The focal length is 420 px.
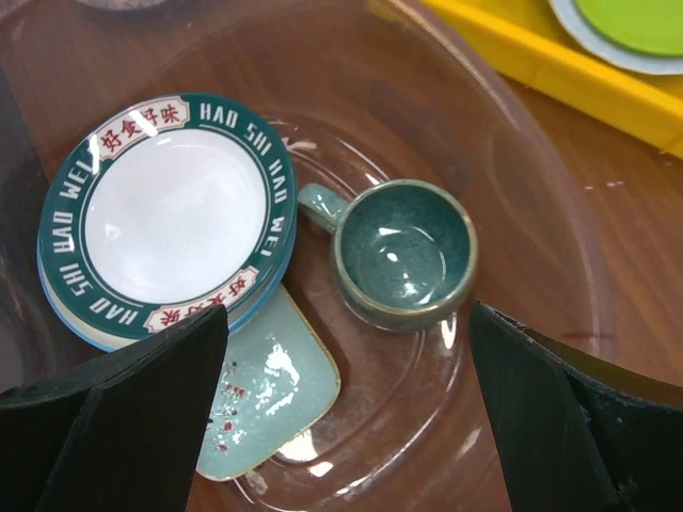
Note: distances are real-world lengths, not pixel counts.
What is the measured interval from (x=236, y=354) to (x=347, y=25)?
258mm

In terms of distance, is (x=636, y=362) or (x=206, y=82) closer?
(x=636, y=362)

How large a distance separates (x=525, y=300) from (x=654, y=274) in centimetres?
17.5

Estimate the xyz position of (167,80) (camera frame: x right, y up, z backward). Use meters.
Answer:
(-0.181, 0.181, -0.412)

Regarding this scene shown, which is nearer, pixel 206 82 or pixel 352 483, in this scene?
pixel 352 483

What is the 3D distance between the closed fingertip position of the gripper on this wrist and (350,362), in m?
0.21

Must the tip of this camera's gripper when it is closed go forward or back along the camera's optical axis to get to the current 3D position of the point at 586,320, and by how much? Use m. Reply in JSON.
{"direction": "forward", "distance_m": 0.039}

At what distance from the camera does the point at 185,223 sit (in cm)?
33.1

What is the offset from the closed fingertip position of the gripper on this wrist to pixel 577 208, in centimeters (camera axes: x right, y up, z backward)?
(10.8, 4.3, -4.6)

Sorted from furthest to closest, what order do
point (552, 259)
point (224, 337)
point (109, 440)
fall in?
point (552, 259) → point (224, 337) → point (109, 440)

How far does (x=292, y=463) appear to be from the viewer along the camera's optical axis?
33.6 cm

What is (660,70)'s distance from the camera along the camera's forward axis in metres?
0.33

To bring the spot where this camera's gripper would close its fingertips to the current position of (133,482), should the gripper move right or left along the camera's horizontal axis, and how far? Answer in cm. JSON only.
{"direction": "left", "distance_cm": 4.4}

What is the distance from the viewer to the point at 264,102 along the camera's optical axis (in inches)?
15.66

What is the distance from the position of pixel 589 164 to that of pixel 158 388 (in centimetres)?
38.1

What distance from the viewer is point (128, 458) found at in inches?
3.31

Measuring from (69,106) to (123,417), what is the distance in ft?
1.48

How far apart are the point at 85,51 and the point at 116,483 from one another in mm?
491

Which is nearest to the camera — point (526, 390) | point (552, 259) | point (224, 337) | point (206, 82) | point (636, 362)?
point (526, 390)

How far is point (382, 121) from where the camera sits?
32.9 centimetres

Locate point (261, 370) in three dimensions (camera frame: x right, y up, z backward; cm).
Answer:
(-7.2, -8.8, -34.1)

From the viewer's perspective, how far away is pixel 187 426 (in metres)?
0.11

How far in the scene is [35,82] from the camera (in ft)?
1.40

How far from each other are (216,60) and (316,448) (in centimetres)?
37.3

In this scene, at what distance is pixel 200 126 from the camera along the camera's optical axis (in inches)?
13.51

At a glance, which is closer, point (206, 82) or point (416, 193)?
point (416, 193)

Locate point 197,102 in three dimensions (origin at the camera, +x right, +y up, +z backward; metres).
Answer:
(-0.123, 0.130, -0.339)
